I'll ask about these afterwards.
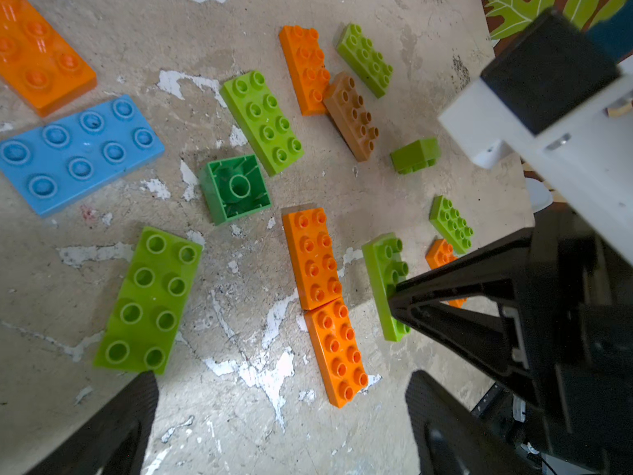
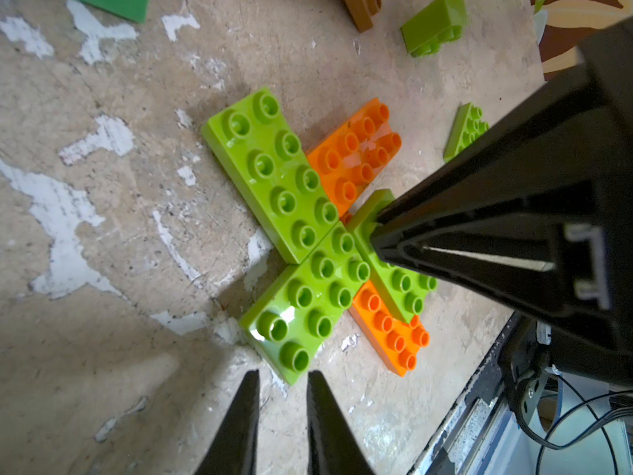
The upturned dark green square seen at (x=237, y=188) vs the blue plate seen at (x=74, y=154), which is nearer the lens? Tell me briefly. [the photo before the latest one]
The nearer one is the blue plate.
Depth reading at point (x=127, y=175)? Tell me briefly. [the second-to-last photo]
It's roughly 13.6 centimetres from the lens.
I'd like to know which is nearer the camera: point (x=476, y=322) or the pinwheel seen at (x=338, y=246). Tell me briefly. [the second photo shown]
I'd say the pinwheel seen at (x=338, y=246).
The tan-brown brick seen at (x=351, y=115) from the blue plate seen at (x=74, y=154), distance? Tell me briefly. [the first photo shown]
Straight line: 18.2 centimetres.
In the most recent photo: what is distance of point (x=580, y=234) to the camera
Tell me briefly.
That's 7.7 centimetres.
